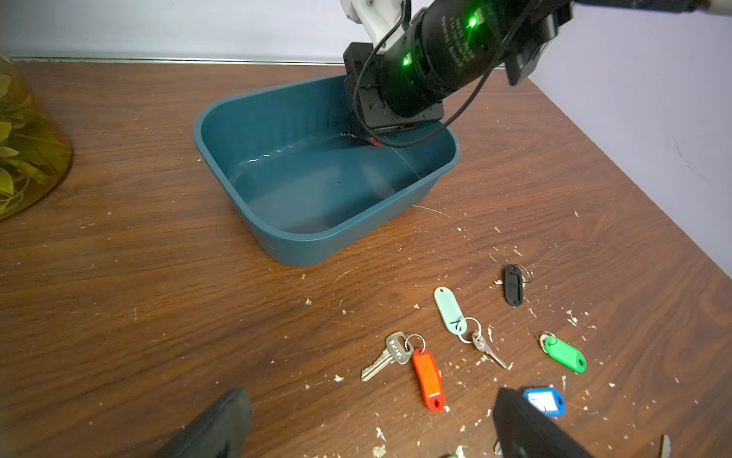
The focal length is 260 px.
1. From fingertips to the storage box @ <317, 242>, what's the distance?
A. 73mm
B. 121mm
B
